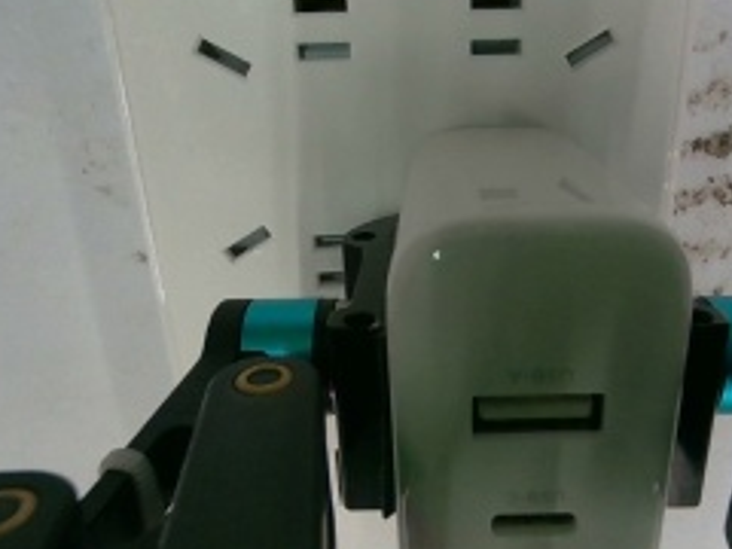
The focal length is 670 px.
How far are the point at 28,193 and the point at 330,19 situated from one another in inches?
2.94

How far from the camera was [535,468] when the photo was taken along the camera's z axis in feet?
0.240

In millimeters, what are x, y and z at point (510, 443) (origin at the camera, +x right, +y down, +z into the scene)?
(16, 19, 72)

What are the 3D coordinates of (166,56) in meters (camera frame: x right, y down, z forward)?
(-0.028, -0.031, 0.098)

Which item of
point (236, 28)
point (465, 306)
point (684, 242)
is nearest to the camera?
point (465, 306)

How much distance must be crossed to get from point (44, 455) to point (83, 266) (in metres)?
0.049

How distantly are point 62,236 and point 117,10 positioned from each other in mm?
58

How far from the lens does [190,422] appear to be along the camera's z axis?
0.255ft

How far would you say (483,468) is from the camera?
74mm

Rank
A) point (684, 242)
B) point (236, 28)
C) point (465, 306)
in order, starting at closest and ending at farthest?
1. point (465, 306)
2. point (236, 28)
3. point (684, 242)

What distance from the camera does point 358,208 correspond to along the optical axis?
4.17 inches

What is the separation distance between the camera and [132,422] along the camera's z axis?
15.5cm

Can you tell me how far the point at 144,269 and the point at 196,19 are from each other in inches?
2.40

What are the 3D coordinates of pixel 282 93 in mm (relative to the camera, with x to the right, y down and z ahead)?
(-12, -27, 99)

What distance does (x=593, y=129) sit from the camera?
0.100 m

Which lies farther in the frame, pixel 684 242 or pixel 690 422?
pixel 684 242

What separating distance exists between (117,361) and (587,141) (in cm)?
10.8

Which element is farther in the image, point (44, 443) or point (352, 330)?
point (44, 443)

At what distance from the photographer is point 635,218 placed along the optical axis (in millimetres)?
64

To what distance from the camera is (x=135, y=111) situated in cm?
10.1

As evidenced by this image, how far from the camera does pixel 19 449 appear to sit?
0.157m

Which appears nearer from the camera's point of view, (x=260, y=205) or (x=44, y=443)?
(x=260, y=205)
